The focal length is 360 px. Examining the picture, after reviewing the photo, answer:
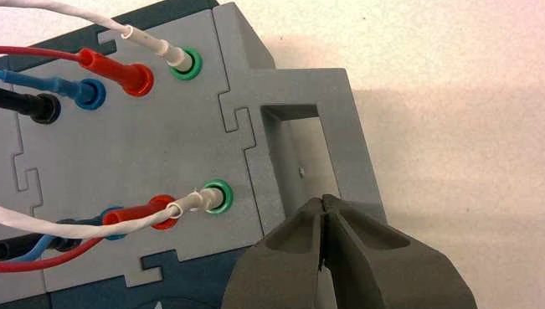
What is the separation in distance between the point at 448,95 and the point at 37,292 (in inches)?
9.14

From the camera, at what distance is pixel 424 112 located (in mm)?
210

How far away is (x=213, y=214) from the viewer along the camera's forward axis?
0.478 feet

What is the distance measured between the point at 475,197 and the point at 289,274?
170mm

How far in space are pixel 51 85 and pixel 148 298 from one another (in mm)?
92

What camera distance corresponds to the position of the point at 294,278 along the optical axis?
0.07 m

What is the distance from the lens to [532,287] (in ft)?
0.63

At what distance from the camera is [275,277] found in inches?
2.95

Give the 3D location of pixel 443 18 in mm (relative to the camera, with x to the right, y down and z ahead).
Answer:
(106, -85, 209)

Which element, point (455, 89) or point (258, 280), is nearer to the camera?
point (258, 280)

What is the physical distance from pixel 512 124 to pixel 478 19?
6.7cm

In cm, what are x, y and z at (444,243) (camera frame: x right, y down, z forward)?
(10.2, 5.3, 20.4)

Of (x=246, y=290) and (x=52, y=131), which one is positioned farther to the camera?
(x=52, y=131)

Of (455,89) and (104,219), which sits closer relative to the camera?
(104,219)

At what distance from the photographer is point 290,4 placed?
0.23 metres

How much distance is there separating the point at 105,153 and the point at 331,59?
14.1 cm

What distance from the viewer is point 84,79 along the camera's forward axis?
0.520 feet

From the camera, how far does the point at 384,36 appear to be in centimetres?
21.7

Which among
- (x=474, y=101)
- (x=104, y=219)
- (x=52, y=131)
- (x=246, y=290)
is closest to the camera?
(x=246, y=290)

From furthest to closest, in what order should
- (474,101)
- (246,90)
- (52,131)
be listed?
(474,101), (52,131), (246,90)

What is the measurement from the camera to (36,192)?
0.17 m

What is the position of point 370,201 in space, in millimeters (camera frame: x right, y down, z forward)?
(37, 18, 132)

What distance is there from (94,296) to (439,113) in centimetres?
20.2
